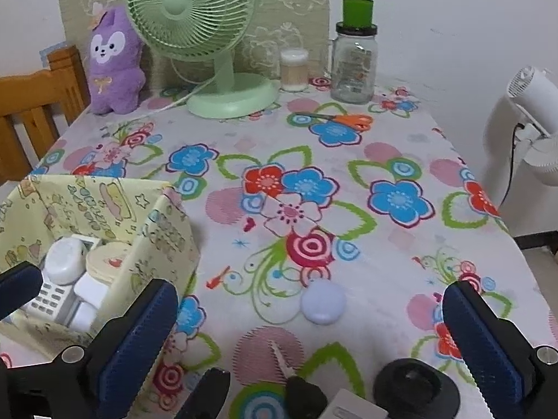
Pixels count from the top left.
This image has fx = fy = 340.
**Question:** Suppose the picture is drawn on a screen starting at its bottom row. Which shows up first, the black key fob or the round pale puck?
**Answer:** the black key fob

**Question:** Turn this picture upside down. Is the black round disc then on the left or right of the round pale puck?
**Answer:** left

**Question:** Suppose a tracker confused the two and placed the black round disc at the black key fob's location. In the image, is its error toward the right or left?
**Answer:** left

